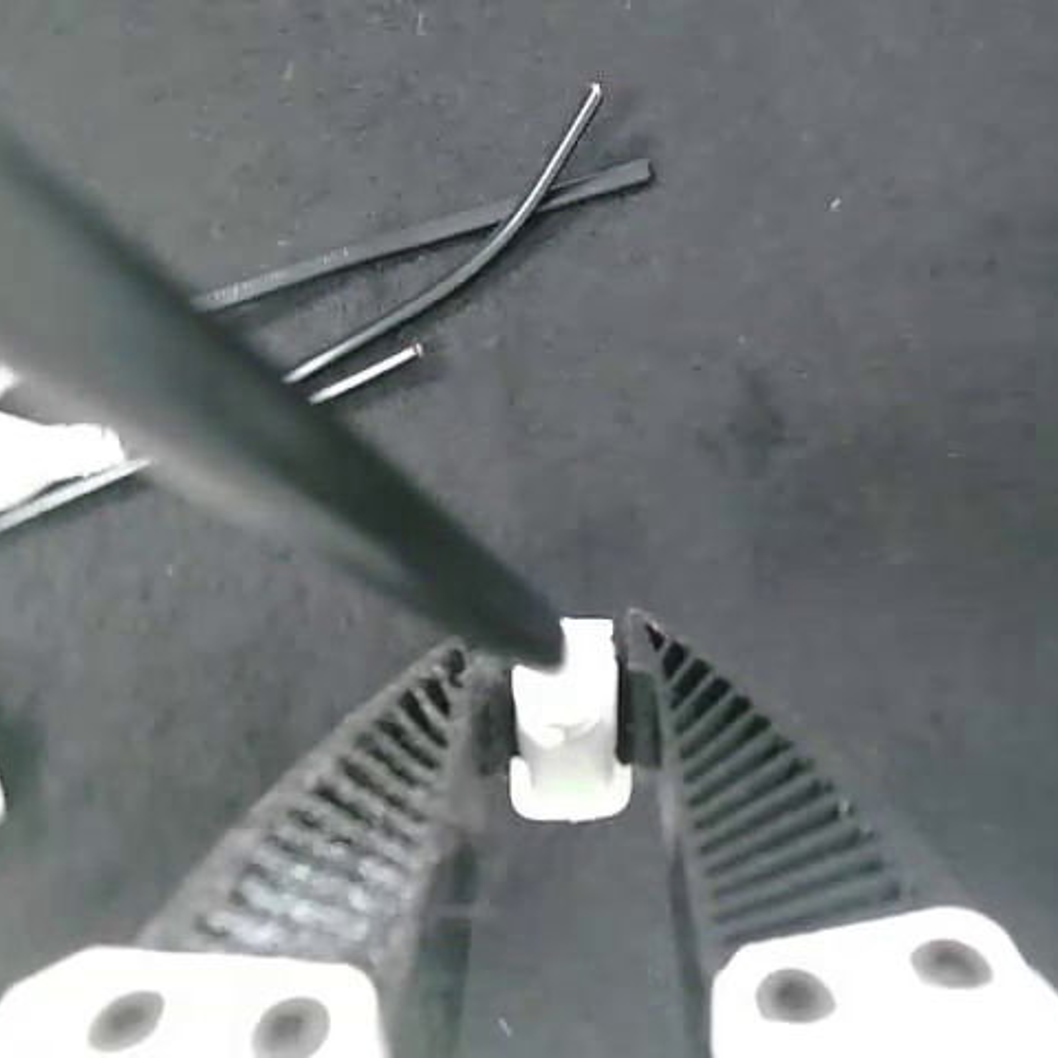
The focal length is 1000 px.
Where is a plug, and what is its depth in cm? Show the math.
Location: (569, 748)
Opposite edges: (516, 719), (616, 719)
Span in pixels = 616 - 516 = 100 px
Actual span ~ 1.2 cm
Distance from the camera = focal length * actual span / span in pixels = 1000 * 1.2 / 100 = 12.0 cm
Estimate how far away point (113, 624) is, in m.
0.21
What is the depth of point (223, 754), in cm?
20.5
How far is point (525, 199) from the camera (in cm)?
20.9
